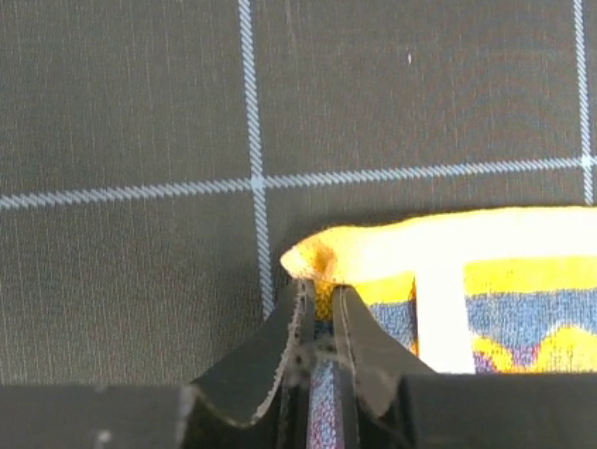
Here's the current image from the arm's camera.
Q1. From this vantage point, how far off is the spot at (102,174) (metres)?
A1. 0.144

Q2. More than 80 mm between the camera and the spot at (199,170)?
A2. yep

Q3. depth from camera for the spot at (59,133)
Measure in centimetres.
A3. 14.3

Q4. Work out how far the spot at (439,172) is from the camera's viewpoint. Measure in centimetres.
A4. 16.1

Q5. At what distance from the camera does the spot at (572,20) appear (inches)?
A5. 6.6

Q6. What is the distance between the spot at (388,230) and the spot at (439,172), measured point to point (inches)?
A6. 1.0

